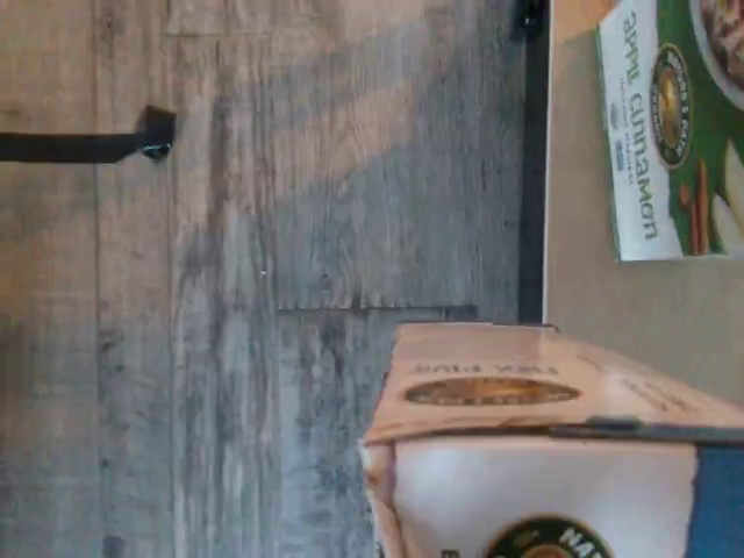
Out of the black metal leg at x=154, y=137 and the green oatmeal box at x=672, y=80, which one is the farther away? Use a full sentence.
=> Of the black metal leg at x=154, y=137 and the green oatmeal box at x=672, y=80, the one sitting further away is the black metal leg.
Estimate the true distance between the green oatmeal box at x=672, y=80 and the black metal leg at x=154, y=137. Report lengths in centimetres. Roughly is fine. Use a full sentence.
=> The distance from the green oatmeal box at x=672, y=80 to the black metal leg at x=154, y=137 is 32cm.
